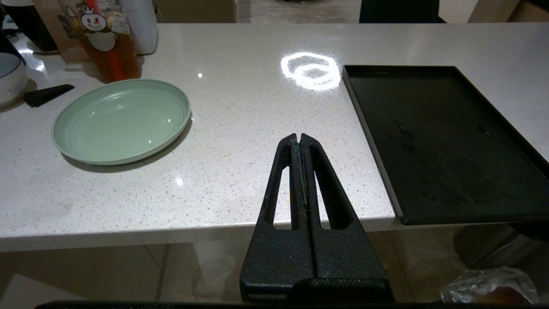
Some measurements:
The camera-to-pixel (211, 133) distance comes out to 45.2 centimeters.
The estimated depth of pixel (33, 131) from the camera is 44.4 centimeters.
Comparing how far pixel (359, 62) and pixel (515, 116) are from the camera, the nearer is pixel (515, 116).
